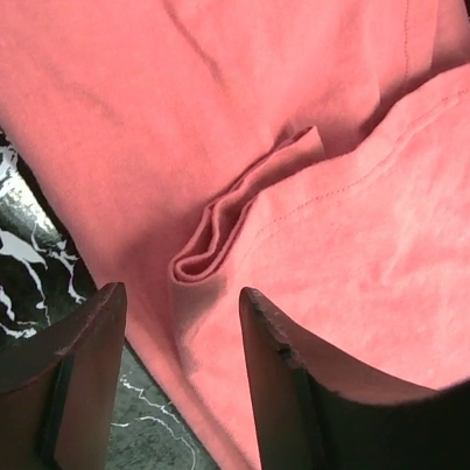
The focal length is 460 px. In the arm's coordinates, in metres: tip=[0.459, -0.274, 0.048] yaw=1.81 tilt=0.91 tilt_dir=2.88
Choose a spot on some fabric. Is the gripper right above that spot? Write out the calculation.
Fabric: at (286, 126)
Spot straight below the gripper: (176, 297)
Error right in the picture ≈ 0.058 m
Error up in the picture ≈ 0.062 m
Picture right, in the arm's axes = (cos(yaw), sin(yaw)) = (cos(1.81), sin(1.81)) = (-0.237, 0.972)
Picture up, in the arm's axes = (-sin(yaw), cos(yaw)) = (-0.972, -0.237)
Move = error right * picture right + error up * picture up = 0.058 * (-0.237, 0.972) + 0.062 * (-0.972, -0.237) = (-0.074, 0.042) m
Target = tip + move = (0.459, -0.274) + (-0.074, 0.042) = (0.385, -0.232) m
Length of the move = sqrt((-0.074)^2 + 0.042^2) = 0.085 m
Lined up (within 0.02 m)? 0.085 >= 0.02, so no
